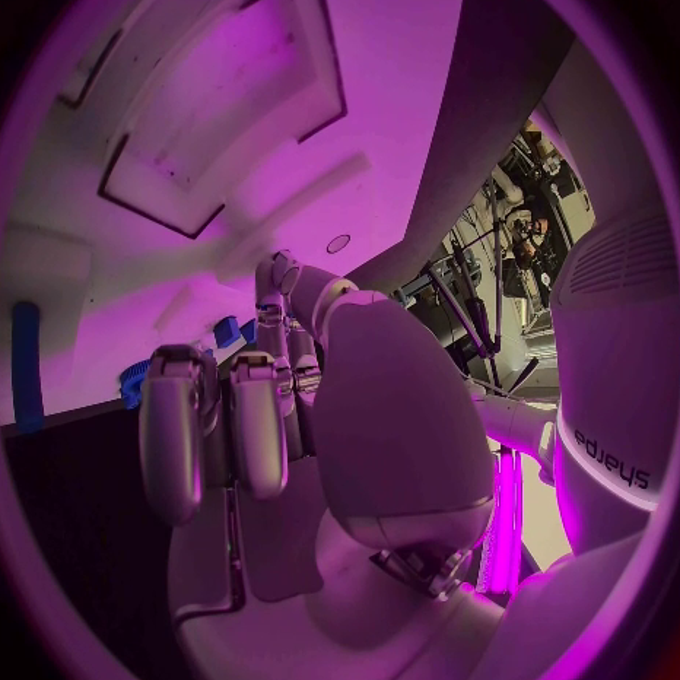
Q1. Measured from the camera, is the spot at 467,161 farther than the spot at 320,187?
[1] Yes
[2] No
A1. [1]

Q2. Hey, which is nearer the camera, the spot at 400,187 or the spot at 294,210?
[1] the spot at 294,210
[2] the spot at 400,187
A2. [1]

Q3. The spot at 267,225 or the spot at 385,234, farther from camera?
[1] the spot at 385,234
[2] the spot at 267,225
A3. [1]

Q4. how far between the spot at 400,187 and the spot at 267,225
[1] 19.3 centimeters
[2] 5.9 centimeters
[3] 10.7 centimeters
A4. [3]

